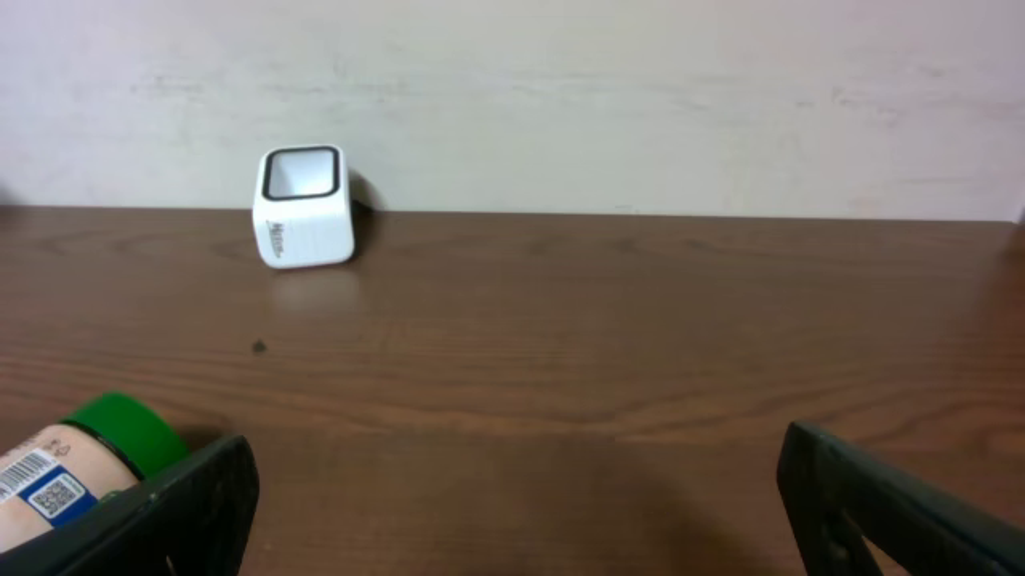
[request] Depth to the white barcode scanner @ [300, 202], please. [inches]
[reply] around 18.6 inches
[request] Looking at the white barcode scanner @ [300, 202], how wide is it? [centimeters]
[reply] around 8.6 centimeters
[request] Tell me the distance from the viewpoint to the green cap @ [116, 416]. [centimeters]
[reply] around 24.3 centimeters
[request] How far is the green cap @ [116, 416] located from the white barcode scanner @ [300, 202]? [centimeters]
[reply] around 26.7 centimeters
